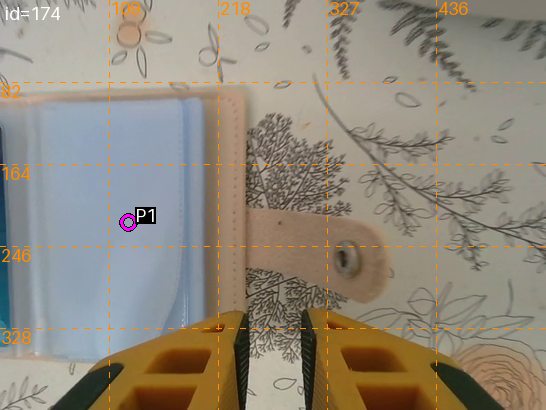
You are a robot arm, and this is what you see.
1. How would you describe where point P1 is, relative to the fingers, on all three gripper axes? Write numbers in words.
left by five centimetres, up by one centimetre and forward by four centimetres
